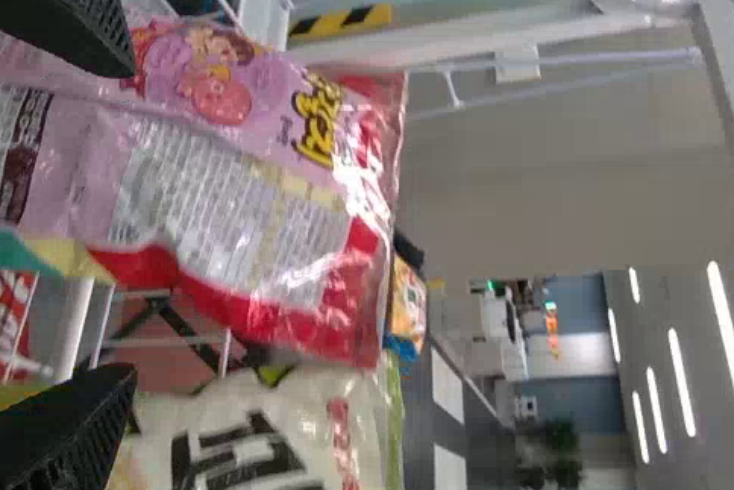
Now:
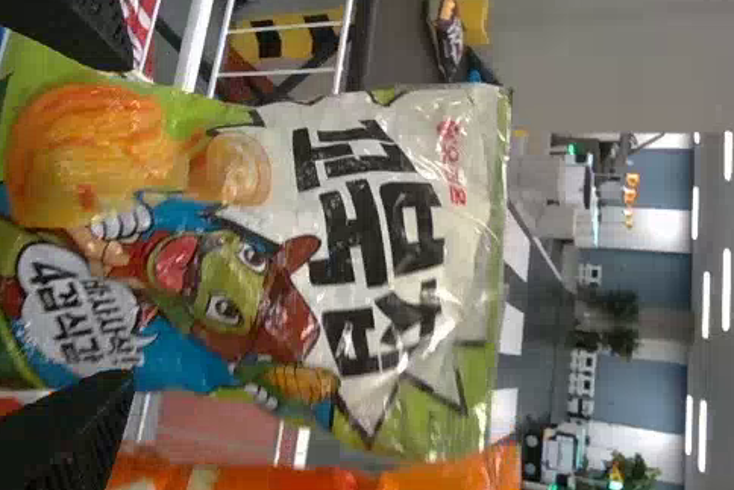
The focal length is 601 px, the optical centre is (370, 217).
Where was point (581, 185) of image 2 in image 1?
[504, 319]
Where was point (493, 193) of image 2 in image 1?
[388, 477]
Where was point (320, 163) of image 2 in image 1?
[201, 477]
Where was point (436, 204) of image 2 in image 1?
out of view
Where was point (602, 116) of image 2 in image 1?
[512, 264]
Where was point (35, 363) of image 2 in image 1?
out of view
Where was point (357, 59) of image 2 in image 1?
hidden
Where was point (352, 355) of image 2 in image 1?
out of view
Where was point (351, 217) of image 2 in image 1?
out of view
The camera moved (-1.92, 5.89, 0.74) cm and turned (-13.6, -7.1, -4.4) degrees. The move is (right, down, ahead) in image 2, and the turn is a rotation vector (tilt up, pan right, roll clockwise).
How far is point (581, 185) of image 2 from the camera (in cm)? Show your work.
In image 1: (504, 319)
Lens distortion: small
Corrected for the turn = (504, 319) rotated by (13.6, 7.1, 4.4) degrees = (580, 189)
Disparity in y = 189 − 185 = 4 px, too small to triangulate
Depth ≈ 722.9 cm
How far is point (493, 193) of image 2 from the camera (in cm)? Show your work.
In image 1: (388, 477)
Lens distortion: small
Corrected for the turn = (388, 477) rotated by (13.6, 7.1, 4.4) degrees = (446, 326)
Disparity in y = 326 − 193 = 133 px
Pixels from centre = 326 − 217 = 109 px
Depth = (focal length × move down − pixels from centre × move ahead) ÷ disparity = (601 × 5.89 − 109 × 0.74) ÷ 133 = (3539.89 − 80.66) ÷ 133 = 3459.23 ÷ 133 = 26.0 cm
